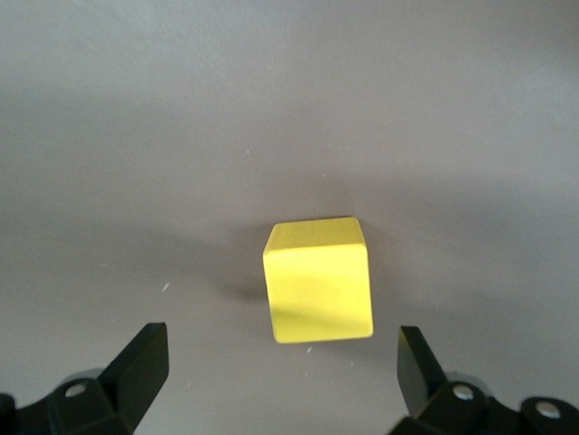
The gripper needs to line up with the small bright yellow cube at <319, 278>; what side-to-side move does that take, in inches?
Right by 0.6 in.
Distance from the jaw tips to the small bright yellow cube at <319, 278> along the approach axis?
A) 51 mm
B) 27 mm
B
